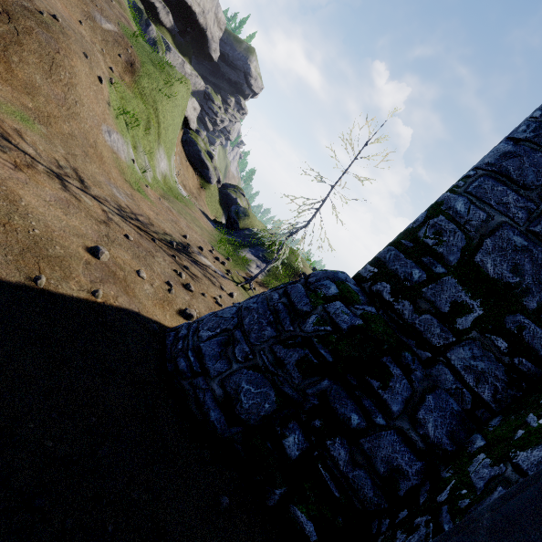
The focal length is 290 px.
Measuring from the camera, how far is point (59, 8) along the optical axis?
12508 millimetres

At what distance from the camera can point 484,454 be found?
9.99 ft

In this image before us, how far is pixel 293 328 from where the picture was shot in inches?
166

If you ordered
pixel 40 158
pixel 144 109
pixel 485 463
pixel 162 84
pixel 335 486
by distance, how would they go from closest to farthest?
pixel 485 463, pixel 335 486, pixel 40 158, pixel 144 109, pixel 162 84

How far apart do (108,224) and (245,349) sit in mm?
4967

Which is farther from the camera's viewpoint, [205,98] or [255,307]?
[205,98]

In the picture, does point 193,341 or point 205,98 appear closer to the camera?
point 193,341

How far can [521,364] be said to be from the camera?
12.4ft

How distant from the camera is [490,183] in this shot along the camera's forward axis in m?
4.41

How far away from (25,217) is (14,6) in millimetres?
9406

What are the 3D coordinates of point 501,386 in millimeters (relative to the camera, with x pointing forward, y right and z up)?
(3829, 3022, -1522)

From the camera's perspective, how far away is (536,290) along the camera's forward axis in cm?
389

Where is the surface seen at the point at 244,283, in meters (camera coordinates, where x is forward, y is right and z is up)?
(12.62, -1.17, -0.55)

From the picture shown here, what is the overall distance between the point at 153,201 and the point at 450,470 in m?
13.4

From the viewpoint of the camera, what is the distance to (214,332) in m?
4.58

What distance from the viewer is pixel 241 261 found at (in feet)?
53.5

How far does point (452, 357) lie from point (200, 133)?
41.9m

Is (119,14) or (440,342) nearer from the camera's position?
(440,342)

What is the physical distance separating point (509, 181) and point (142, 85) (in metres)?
20.0

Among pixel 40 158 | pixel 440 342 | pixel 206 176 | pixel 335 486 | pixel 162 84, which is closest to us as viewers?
pixel 335 486

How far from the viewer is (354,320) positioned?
4142 millimetres

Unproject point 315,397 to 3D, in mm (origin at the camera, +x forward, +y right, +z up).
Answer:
(4156, 628, -1809)

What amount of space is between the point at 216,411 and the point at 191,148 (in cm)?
3867
